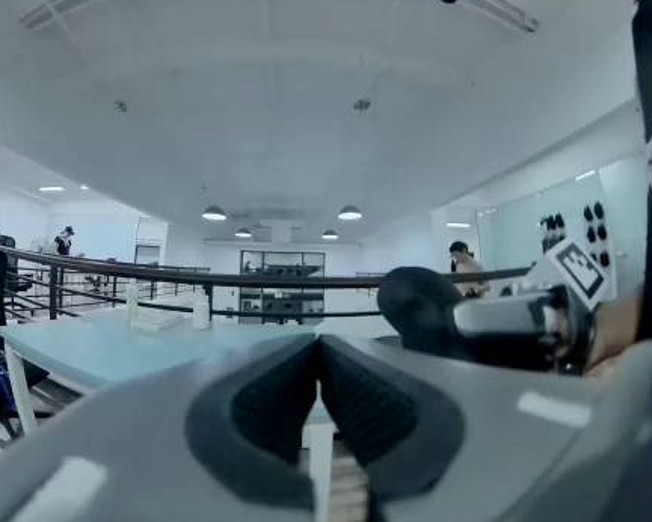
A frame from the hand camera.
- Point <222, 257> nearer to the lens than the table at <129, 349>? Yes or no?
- No
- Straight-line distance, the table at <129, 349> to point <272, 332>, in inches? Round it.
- Around 26 inches, point to point.
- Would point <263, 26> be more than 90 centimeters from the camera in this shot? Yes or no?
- Yes
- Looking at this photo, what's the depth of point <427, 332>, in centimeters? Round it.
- I'd say 19 centimeters.
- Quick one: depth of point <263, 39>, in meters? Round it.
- Approximately 1.78 meters.
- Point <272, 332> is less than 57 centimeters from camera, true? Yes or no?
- No
